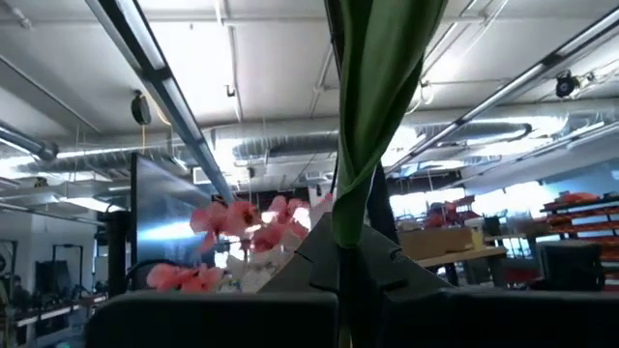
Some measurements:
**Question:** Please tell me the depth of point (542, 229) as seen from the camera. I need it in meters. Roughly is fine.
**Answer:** Approx. 3.2 m

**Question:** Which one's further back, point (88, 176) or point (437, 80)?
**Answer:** Point (88, 176)

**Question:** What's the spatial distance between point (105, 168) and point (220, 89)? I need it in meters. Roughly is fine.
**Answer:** Approx. 2.2 m

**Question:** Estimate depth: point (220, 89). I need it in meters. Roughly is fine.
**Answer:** Approx. 3.4 m

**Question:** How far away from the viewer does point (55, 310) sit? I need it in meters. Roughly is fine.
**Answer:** Approx. 4.0 m

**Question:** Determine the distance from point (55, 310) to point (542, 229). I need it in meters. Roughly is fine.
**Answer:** Approx. 5.8 m

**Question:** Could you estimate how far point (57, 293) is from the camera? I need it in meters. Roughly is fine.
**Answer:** Approx. 4.2 m

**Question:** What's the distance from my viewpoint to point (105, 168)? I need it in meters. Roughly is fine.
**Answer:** Approx. 4.3 m

